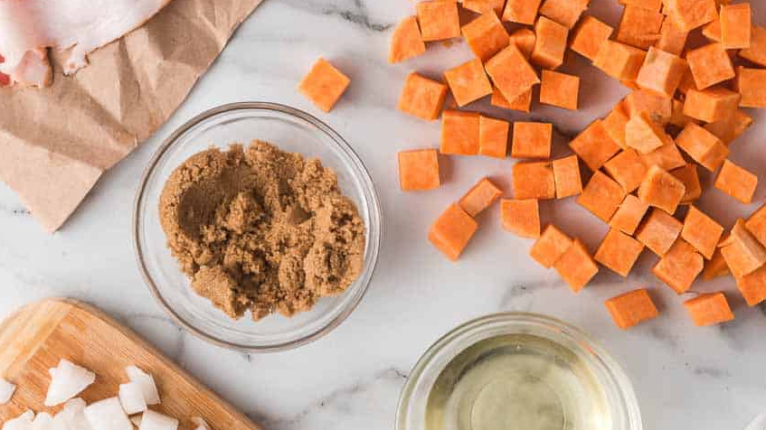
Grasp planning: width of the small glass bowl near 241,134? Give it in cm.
~9.1 cm
